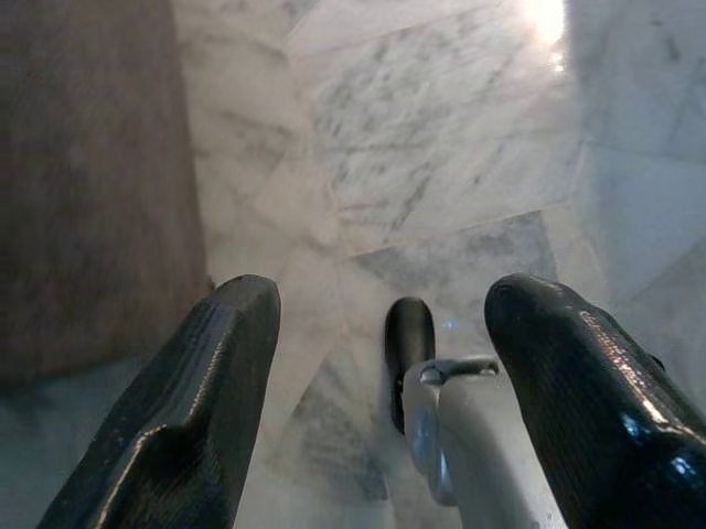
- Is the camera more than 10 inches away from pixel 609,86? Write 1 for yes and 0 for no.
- 1
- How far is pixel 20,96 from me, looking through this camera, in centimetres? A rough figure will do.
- 23 centimetres.
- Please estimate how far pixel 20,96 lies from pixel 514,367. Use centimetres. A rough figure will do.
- 27 centimetres.
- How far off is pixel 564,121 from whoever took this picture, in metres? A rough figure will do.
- 0.65 metres.
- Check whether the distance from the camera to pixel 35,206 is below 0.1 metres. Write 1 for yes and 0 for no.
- 0
